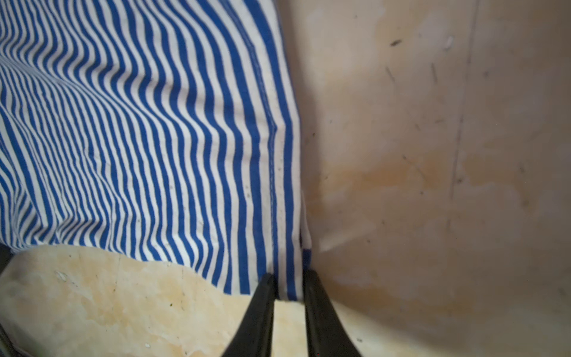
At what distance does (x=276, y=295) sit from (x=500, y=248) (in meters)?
0.091

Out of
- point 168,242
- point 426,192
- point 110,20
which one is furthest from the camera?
point 168,242

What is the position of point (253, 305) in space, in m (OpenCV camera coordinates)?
(-0.012, 0.047, 0.078)

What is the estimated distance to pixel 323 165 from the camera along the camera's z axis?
86mm

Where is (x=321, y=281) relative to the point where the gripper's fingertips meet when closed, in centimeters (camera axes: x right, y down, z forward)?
(1.7, -0.2, 0.3)

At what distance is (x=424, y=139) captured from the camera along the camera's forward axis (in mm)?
71

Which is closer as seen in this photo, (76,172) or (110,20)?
(110,20)

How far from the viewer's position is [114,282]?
170mm

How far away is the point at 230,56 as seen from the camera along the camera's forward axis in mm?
82

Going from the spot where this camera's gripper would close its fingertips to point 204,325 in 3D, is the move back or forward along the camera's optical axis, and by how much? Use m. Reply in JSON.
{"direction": "forward", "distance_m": 0.042}

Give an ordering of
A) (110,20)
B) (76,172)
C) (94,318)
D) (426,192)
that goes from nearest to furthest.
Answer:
(426,192) < (110,20) < (76,172) < (94,318)

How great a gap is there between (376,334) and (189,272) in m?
0.113

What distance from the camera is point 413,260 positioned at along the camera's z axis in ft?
0.266

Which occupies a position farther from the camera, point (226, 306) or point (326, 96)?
point (226, 306)

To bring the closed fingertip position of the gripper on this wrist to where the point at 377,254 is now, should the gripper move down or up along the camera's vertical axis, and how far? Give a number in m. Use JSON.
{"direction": "up", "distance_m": 0.020}

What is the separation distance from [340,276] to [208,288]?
0.086 meters

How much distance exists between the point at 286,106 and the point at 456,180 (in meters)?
0.067

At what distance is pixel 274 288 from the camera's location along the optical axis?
0.098m

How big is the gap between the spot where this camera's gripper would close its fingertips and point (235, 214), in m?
0.043

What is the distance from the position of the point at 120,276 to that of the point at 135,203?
7.6cm

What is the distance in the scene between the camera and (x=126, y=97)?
0.109m

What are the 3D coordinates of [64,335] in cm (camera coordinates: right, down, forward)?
(-26.6, 17.8, 24.0)

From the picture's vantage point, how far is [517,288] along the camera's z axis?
70 millimetres

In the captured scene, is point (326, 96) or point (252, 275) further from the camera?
point (252, 275)

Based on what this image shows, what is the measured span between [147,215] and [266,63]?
118 millimetres

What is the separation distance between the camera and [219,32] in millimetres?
81

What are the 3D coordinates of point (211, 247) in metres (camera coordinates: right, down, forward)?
(-0.043, 0.039, 0.116)
